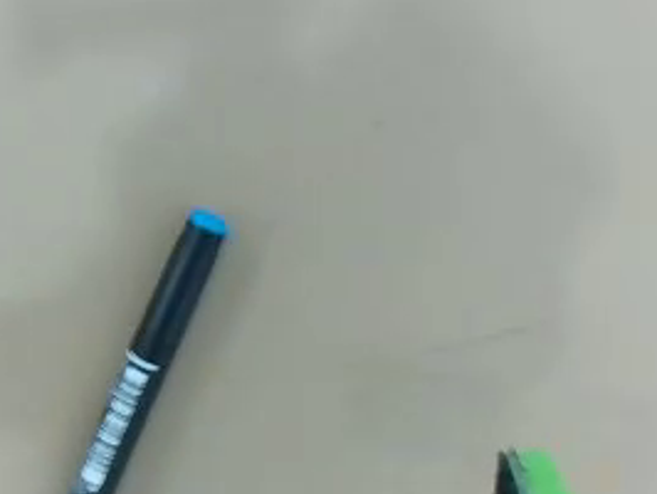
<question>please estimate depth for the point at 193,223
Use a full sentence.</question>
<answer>The distance between the camera and the point at 193,223 comes out to 19.0 cm.</answer>
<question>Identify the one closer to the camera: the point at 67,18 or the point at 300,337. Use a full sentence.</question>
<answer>Between the point at 67,18 and the point at 300,337, the one that comes first in depth is the point at 67,18.</answer>
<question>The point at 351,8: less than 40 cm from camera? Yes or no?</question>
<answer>yes</answer>
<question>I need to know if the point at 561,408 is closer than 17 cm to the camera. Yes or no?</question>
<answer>no</answer>
